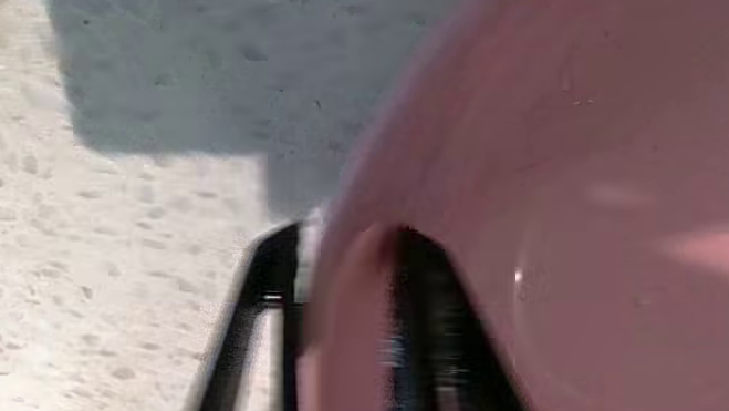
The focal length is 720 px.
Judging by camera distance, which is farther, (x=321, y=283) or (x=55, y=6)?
(x=321, y=283)

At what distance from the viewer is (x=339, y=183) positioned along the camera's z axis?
0.119 metres

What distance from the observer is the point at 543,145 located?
0.123m

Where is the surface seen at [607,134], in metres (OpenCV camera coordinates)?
(0.039, -0.011, 0.123)

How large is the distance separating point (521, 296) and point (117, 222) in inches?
3.05

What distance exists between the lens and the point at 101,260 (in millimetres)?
123

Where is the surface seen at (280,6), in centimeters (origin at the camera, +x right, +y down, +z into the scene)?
(-1.2, -2.7, 10.0)

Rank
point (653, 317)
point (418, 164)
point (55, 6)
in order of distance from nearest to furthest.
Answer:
point (55, 6)
point (418, 164)
point (653, 317)

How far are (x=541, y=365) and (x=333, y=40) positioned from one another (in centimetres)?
8.7

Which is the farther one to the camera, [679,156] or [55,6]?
[679,156]

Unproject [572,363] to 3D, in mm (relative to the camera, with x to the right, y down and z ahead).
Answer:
(44, 34, 156)

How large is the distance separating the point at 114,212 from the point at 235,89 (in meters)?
0.031

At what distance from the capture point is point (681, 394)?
0.168 metres

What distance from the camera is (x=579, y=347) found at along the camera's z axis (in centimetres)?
15.4

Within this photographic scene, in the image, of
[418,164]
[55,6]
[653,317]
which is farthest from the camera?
[653,317]

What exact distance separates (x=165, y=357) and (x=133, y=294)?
19 mm

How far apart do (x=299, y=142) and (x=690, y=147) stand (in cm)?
6.4

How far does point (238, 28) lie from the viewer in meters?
0.101

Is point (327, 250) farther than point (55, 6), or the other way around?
point (327, 250)

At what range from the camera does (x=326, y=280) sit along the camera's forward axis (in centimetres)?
12.8

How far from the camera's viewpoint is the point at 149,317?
0.436ft

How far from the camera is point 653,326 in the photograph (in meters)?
0.153

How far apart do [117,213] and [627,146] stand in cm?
8.5
